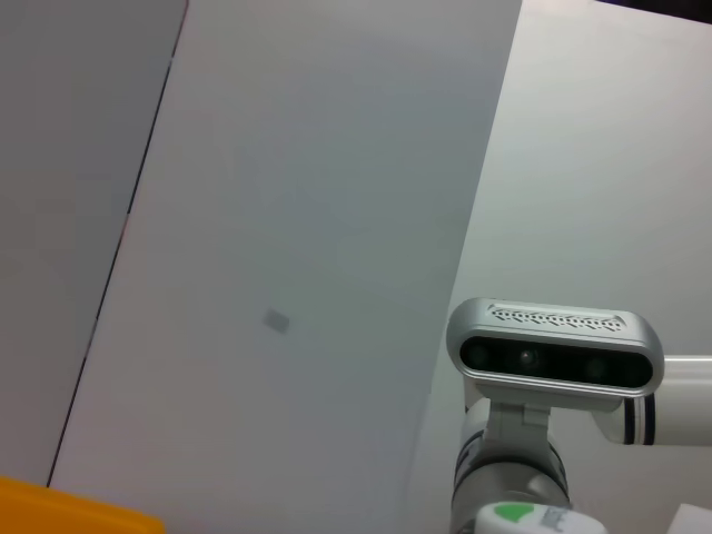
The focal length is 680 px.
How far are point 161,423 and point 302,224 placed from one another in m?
0.28

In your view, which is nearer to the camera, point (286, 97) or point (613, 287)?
point (286, 97)

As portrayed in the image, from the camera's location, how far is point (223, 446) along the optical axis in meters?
0.79

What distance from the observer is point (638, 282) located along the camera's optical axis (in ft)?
7.44

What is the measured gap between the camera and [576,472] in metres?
2.25

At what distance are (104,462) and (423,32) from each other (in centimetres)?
63.6

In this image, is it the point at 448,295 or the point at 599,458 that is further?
the point at 599,458

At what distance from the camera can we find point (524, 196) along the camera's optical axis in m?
2.27

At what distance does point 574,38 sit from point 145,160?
203.0cm

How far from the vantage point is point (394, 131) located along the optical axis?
2.730 feet

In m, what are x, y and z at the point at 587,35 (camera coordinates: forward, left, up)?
(2.413, -0.843, 0.832)

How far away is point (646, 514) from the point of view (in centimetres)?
224.9

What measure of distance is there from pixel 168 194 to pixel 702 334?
6.705ft

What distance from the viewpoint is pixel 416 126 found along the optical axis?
83.5cm

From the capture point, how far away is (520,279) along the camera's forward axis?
223.7cm

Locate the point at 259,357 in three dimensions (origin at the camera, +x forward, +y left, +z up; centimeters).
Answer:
(79.9, 10.5, -10.3)

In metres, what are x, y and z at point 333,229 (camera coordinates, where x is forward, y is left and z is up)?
(0.817, 0.019, 0.049)

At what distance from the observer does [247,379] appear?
2.610ft

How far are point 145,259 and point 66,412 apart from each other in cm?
19.4

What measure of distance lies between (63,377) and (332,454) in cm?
31.4

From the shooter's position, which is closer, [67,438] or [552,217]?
[67,438]
